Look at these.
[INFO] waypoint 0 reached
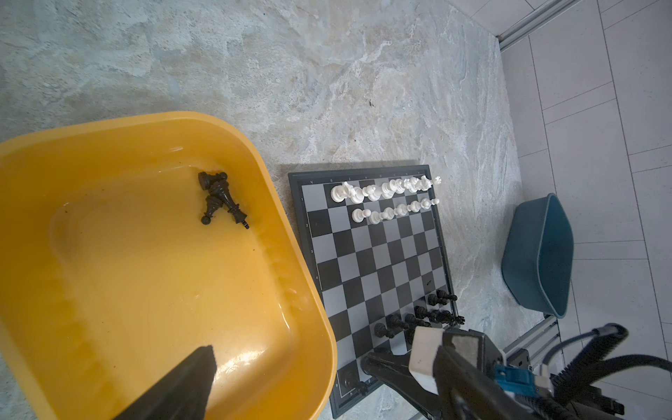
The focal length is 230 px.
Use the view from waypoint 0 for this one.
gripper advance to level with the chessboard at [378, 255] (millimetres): 193
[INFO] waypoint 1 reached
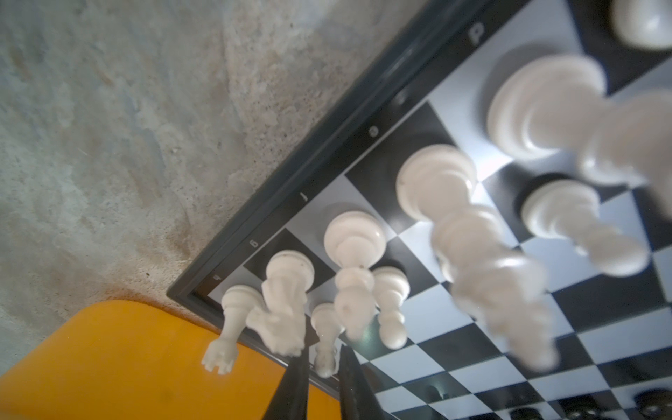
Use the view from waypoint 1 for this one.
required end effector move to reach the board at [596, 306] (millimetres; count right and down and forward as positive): [101, -24, 2]
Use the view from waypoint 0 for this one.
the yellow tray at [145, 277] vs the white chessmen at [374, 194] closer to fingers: yellow tray
